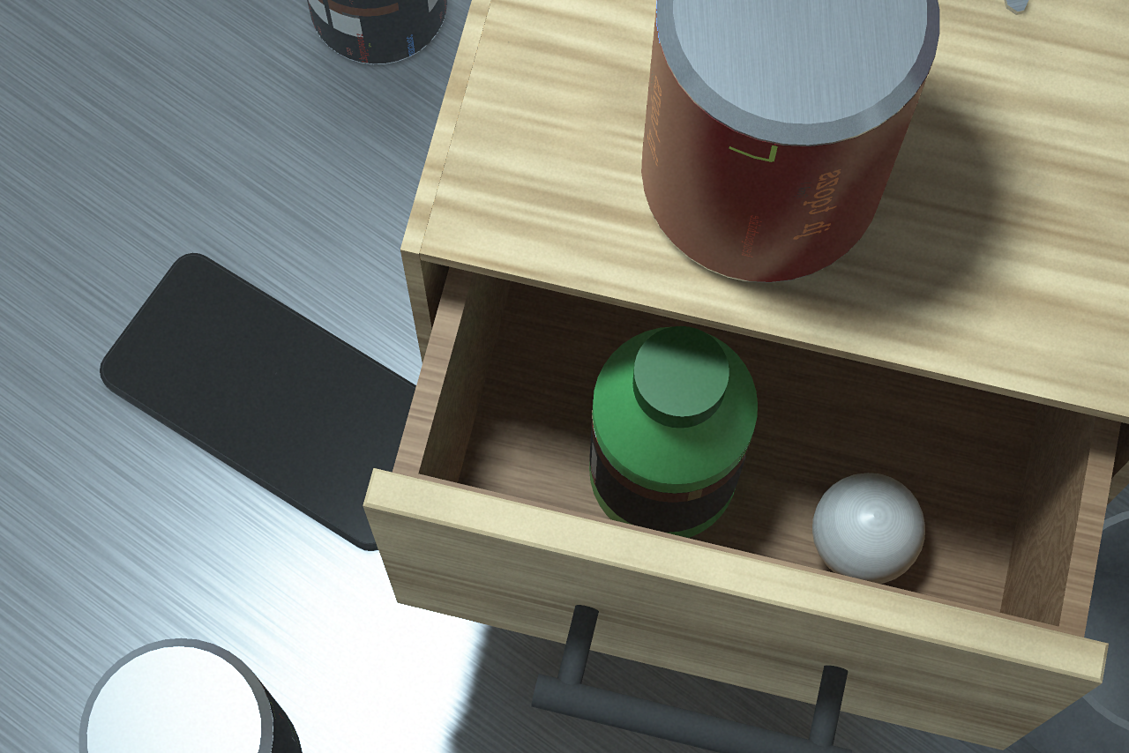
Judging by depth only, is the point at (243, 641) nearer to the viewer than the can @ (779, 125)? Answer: no
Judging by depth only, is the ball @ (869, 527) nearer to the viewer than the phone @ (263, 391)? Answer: yes
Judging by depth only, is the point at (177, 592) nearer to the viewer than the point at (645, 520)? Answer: no
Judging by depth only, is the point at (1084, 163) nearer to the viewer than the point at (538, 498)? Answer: yes
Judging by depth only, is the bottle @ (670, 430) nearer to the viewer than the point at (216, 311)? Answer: yes
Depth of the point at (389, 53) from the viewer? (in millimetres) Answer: about 996 mm
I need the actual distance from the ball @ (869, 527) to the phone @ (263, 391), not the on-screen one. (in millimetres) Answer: about 328 mm
